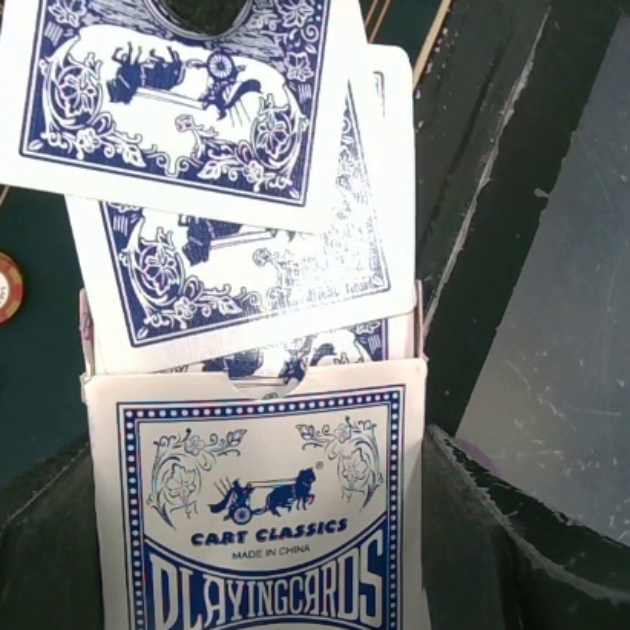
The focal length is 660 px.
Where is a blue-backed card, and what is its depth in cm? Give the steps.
Position in the image: (178, 121)
Edges: (1, 52), (343, 93)
Apparent size = sqrt((343 - 1)**2 + (93 - 52)**2) = 344 px
Physical size ~ 6.1 cm
Depth = focal length * physical size / apparent size = 660 * 6.1 / 344 = 11.7 cm
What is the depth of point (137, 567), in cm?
7.2
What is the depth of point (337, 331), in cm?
12.8
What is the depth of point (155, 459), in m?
0.12
